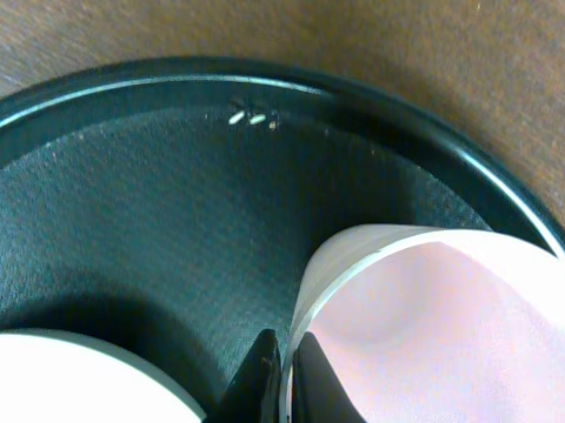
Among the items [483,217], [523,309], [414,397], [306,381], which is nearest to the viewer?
[306,381]

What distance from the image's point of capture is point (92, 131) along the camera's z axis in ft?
0.503

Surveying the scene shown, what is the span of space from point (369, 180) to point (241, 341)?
92mm

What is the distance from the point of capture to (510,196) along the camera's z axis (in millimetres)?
147

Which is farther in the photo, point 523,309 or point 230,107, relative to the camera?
point 230,107

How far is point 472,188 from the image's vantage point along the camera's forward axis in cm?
15.4

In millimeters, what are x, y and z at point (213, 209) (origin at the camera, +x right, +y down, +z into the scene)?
(-29, -1, 163)

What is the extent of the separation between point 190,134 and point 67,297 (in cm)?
9.2

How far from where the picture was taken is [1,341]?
15.0cm

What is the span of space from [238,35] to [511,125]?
0.400 ft

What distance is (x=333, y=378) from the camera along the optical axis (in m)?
0.069

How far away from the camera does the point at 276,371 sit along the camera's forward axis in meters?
0.076

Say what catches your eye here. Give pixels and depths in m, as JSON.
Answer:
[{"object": "pink cup", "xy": [460, 317], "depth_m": 0.142}]

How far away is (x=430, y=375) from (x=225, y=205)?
10.4 centimetres

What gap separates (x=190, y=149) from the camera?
0.516 ft

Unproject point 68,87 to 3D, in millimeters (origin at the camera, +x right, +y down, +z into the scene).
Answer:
(-75, -44, 133)

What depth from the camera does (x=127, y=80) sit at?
13.3 centimetres
